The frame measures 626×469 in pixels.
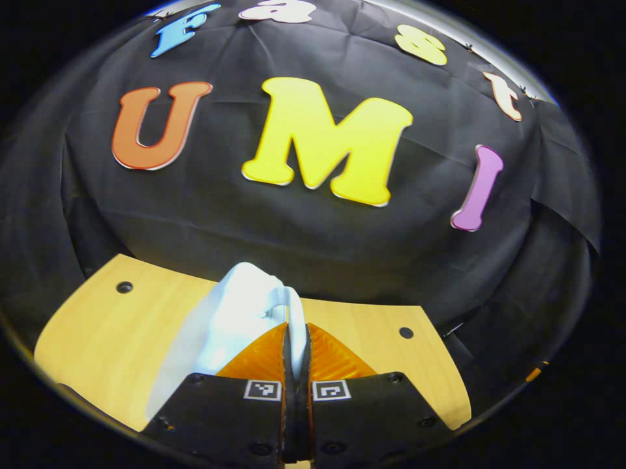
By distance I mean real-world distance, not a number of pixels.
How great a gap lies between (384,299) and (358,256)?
9.05 inches

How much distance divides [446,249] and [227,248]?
2.078 feet

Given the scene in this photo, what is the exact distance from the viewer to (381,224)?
494mm

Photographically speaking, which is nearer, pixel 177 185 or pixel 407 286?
pixel 177 185

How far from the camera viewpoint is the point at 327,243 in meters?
0.51

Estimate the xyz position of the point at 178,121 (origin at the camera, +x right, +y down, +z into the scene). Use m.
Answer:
(-0.311, -0.308, 0.341)

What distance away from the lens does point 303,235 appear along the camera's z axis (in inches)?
19.34

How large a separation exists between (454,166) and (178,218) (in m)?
0.74

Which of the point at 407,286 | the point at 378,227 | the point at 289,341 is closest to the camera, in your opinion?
the point at 289,341

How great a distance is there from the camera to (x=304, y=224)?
1.571ft

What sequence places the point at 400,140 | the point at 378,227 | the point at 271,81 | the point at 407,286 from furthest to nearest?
the point at 407,286 → the point at 378,227 → the point at 400,140 → the point at 271,81

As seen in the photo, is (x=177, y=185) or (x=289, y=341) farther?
(x=177, y=185)

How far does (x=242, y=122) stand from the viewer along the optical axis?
36.6cm

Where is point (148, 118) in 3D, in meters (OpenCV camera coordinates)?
(-0.416, -0.344, 0.317)

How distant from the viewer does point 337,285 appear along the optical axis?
22.68 inches

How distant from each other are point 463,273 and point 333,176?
0.60 metres

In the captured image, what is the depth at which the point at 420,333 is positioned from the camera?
0.52 meters

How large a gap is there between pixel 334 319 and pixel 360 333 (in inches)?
3.35

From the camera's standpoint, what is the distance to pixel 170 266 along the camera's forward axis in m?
0.50

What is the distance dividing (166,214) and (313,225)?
38.2cm

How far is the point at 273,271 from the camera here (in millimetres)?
535

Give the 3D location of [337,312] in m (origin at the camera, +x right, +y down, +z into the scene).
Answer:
(0.072, 0.253, 0.547)

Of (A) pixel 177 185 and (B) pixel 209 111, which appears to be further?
(A) pixel 177 185
